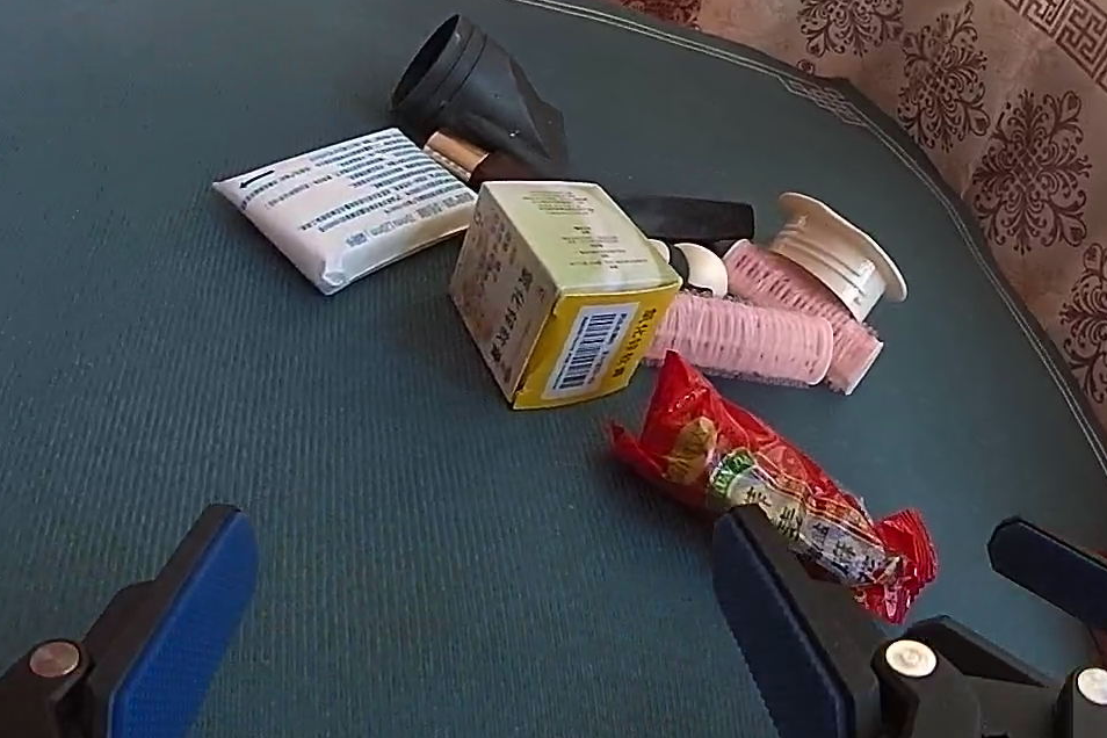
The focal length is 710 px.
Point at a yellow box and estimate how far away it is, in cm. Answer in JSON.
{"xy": [564, 292], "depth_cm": 17.9}
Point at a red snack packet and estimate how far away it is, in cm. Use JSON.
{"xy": [713, 455], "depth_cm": 17.7}
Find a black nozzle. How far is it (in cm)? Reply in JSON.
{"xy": [461, 82], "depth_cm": 26.5}
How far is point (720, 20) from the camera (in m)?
0.592
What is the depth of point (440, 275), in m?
0.234
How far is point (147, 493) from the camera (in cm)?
15.2
